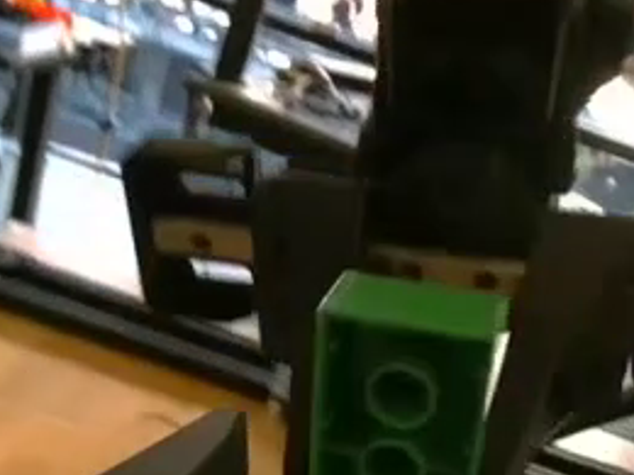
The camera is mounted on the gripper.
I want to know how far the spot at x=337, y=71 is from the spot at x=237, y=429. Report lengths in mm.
about 1313 millimetres
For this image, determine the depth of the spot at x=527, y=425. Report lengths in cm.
about 18.0 centimetres
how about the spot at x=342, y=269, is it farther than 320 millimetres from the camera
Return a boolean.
false
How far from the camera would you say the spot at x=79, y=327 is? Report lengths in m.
about 0.717 metres
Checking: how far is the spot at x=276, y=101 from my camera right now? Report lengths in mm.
about 1184 millimetres
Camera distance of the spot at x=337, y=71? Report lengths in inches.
about 54.2 inches
